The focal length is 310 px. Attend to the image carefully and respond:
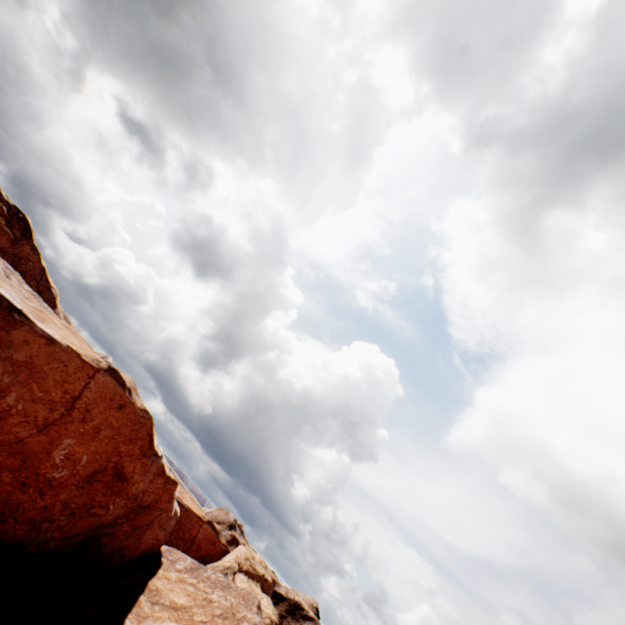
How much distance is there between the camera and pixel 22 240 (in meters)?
46.2

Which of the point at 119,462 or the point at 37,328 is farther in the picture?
the point at 119,462

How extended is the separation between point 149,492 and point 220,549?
23708 millimetres

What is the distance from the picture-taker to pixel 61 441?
13.5 meters

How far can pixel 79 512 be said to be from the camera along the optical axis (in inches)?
664

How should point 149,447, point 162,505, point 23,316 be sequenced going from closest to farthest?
point 23,316, point 149,447, point 162,505

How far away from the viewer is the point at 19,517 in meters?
14.1

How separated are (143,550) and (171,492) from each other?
4.98 meters

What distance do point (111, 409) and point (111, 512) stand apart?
838cm

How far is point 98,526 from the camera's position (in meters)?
19.0

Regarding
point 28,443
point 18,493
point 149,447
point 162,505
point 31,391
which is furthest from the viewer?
point 162,505

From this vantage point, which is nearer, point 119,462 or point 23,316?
point 23,316

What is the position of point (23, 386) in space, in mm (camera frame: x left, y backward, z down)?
(10677, -11562, 2728)

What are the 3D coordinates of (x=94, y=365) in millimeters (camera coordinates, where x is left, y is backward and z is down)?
(9434, -13508, 2301)

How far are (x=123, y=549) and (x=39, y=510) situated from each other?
10.7m

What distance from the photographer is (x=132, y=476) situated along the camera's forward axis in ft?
59.0

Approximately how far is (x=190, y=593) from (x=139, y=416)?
50.2 ft

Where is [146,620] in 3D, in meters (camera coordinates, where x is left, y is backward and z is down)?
(9.47, -17.88, 17.62)

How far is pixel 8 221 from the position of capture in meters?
45.6

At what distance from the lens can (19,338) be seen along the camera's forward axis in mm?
10773

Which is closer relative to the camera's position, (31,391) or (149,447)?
(31,391)

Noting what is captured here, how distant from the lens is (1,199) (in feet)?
149

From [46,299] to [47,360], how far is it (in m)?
49.9
